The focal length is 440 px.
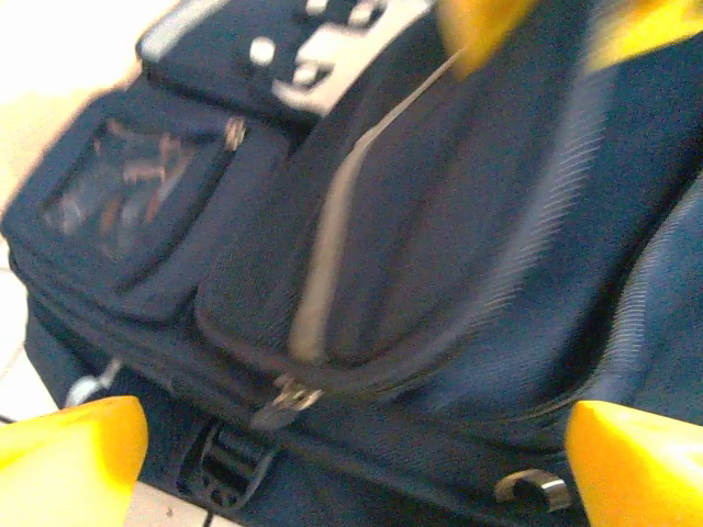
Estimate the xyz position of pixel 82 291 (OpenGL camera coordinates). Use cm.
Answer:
(-13.2, -1.3, -21.3)

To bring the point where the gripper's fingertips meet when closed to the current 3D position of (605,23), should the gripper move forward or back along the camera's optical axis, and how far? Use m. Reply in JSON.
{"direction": "back", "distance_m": 0.023}

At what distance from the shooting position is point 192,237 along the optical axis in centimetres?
21.5

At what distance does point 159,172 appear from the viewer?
0.801ft

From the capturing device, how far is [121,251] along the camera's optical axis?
0.224m

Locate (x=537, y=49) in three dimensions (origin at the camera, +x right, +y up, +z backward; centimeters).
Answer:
(3.3, 3.8, -7.6)

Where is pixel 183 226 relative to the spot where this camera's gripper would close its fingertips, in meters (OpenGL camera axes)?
(-0.086, 0.054, -0.127)

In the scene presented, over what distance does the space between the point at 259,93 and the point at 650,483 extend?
24.7 centimetres

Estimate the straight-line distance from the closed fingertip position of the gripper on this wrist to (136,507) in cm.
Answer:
19.8

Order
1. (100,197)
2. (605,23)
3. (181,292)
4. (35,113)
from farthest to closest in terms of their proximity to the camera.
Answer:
(35,113), (100,197), (181,292), (605,23)

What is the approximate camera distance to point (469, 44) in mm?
84

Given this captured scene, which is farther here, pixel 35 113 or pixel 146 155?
pixel 35 113

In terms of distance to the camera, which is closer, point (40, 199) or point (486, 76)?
point (486, 76)

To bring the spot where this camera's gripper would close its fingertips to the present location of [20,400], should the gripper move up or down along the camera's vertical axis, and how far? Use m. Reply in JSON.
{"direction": "down", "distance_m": 0.057}

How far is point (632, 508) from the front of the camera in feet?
0.248

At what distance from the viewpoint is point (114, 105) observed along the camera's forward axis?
281 millimetres

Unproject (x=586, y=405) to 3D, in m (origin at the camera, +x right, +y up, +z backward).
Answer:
(0.049, -0.029, -0.090)

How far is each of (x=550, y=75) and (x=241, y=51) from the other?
24.8 centimetres

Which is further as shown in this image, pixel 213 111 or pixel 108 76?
pixel 108 76

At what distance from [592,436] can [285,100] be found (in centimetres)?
21.9

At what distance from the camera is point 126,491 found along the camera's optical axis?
0.089 meters

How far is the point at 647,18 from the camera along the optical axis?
76 millimetres

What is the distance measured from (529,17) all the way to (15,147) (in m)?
0.501

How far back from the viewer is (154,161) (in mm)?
249

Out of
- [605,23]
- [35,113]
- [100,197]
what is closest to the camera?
[605,23]

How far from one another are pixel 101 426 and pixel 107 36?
0.552m
